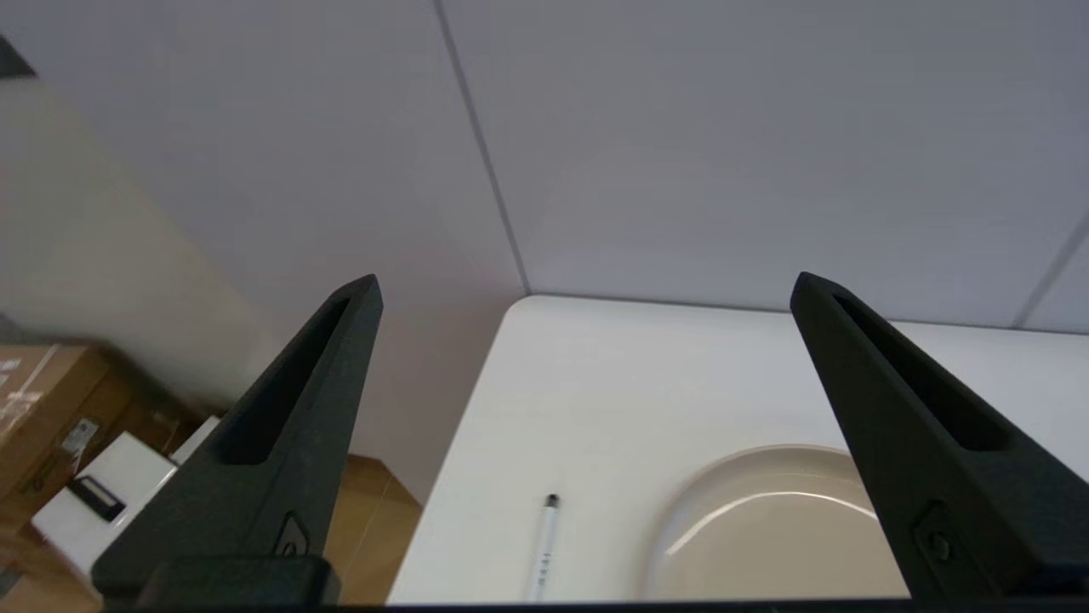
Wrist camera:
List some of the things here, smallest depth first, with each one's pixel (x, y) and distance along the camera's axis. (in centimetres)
beige plate: [779, 522]; 35.6 cm
white pencil: [544, 550]; 38.0 cm
cardboard box: [60, 406]; 107.0 cm

